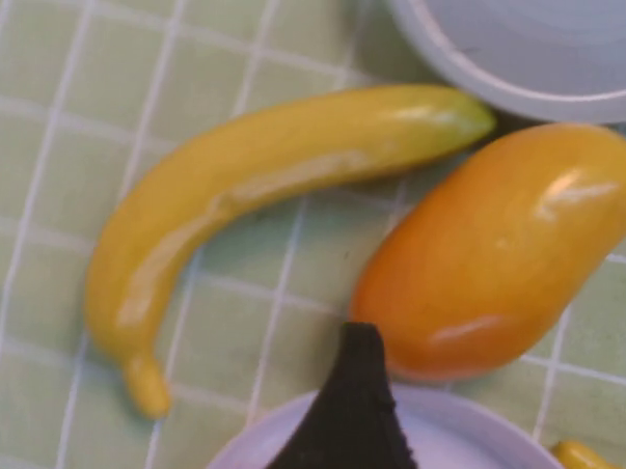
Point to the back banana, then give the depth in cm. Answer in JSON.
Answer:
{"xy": [256, 178], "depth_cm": 23.9}

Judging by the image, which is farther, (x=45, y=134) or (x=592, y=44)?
(x=45, y=134)

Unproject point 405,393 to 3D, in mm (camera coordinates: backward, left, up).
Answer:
(-262, -38, -67)

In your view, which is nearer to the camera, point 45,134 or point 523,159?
point 523,159

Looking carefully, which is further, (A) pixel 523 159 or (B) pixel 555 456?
(B) pixel 555 456

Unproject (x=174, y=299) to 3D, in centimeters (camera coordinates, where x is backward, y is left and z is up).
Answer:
(-28.4, 6.3, -3.0)

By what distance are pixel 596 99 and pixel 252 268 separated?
0.16 m

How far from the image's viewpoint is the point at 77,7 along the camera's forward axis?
0.30m

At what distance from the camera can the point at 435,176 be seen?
0.892ft

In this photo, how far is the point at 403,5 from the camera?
271mm

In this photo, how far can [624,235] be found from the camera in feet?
0.74

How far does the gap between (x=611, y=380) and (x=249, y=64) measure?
0.681 feet

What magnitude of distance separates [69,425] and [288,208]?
0.14 meters

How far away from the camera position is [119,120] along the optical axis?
0.966ft

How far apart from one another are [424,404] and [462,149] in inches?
4.23

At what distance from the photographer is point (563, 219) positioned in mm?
212

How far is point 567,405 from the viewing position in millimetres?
265

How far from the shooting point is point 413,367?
228 millimetres
